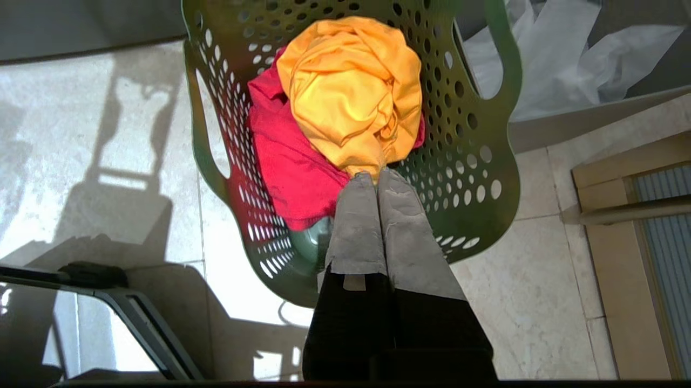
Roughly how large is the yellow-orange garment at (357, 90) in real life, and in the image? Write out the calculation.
Actual size ~ 22.6 cm
Edges: (311, 25), (405, 157)
Size in pixels = sqrt((405 - 311)**2 + (157 - 25)**2) = 162 px
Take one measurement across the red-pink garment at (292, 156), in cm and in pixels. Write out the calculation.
Actual size ~ 22.6 cm
Edges: (253, 79), (323, 216)
Size in pixels = sqrt((323 - 253)**2 + (216 - 79)**2) = 154 px
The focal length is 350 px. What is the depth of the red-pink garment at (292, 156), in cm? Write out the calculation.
Depth = focal length * actual size / size in pixels = 350 * 22.6 / 154 = 51.4 cm
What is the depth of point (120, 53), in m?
0.640
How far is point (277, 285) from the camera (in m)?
0.311
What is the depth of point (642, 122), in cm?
74.0
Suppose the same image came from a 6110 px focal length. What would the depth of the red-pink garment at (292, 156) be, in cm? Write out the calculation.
Depth = focal length * actual size / size in pixels = 6110 * 22.6 / 154 = 896.7 cm
